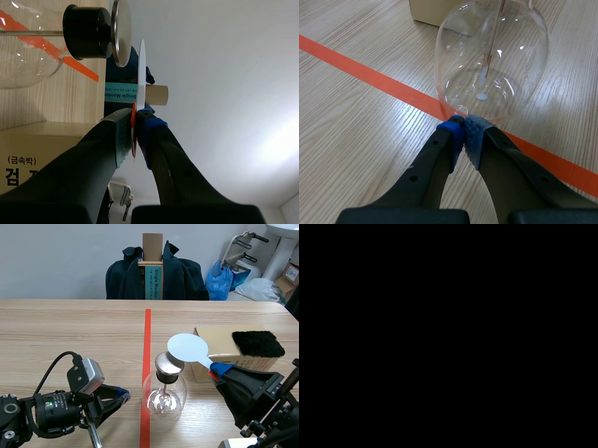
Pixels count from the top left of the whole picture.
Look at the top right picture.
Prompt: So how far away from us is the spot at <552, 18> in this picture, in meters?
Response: The depth is 0.271 m.

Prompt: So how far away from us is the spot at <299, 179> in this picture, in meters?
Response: The depth is 0.156 m.

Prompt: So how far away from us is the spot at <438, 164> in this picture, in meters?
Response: The depth is 0.094 m.

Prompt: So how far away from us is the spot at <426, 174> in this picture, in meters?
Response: The depth is 0.082 m.

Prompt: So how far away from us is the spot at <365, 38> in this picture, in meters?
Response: The depth is 0.250 m.

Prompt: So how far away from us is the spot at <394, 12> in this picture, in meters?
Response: The depth is 0.281 m.

